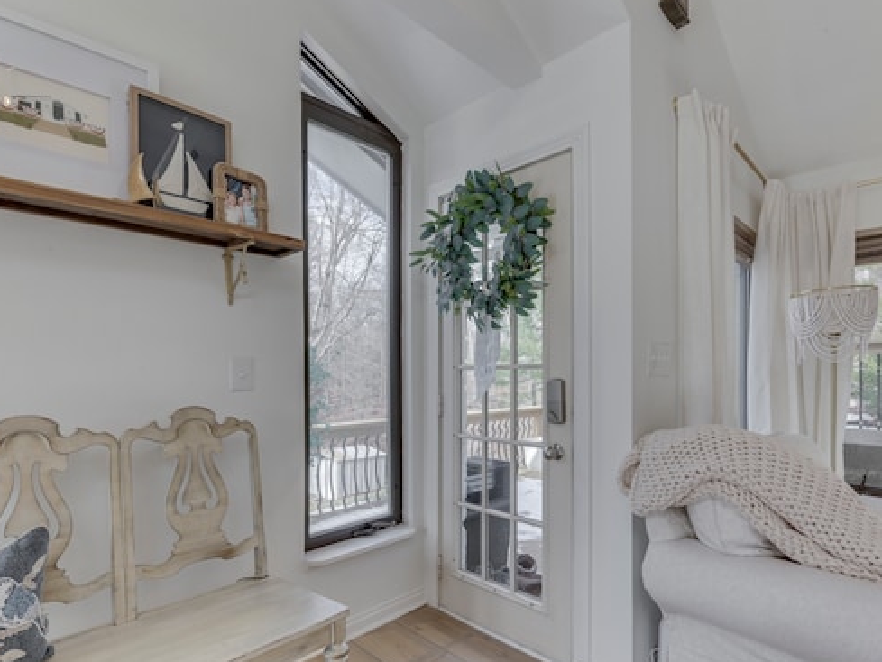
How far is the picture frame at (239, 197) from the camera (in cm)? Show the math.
Opposite edges: (235, 166), (235, 225)
Physical size ≈ 19.2 cm
Apparent size = 225 - 166 = 59 px
Focal length ≈ 500 px
Depth = focal length × physical size / apparent size = 500 × 19.2 / 59 = 162.7 cm
